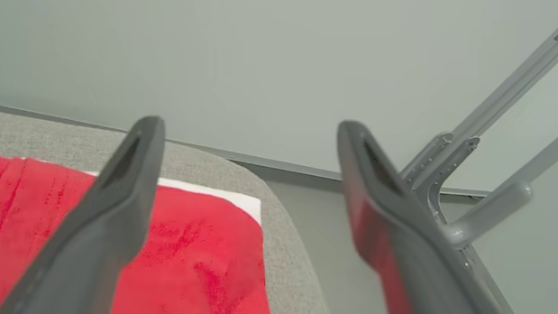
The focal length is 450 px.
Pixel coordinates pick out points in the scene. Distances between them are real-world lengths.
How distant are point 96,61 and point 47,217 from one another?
44.7cm

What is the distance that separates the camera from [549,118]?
0.761 m

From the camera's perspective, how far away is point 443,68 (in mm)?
686

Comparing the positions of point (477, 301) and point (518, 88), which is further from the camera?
point (518, 88)

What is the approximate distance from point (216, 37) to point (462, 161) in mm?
497

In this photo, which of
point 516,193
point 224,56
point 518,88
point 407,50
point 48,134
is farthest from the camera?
point 516,193

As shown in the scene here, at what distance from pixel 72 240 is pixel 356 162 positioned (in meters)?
0.056

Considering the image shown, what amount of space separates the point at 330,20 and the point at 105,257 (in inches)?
22.19

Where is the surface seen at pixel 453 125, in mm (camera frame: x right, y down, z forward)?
(306, -58, 779)

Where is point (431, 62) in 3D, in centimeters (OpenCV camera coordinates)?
(23.3, -14.8, 67.7)

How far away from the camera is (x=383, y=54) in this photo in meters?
0.646

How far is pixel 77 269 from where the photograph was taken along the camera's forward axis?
6.6 centimetres

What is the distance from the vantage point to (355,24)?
600 mm

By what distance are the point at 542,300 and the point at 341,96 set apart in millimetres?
499

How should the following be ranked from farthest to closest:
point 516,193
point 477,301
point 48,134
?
point 516,193 → point 48,134 → point 477,301

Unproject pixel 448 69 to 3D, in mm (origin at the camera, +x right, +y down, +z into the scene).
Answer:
(265, -141, 691)

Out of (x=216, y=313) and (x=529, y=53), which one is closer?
(x=216, y=313)

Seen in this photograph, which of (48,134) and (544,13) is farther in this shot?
(544,13)

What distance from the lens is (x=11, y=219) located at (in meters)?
0.148

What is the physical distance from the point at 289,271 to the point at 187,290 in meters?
0.117

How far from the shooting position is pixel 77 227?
73mm

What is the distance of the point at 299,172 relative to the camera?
79.5cm

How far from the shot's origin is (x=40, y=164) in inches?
6.87
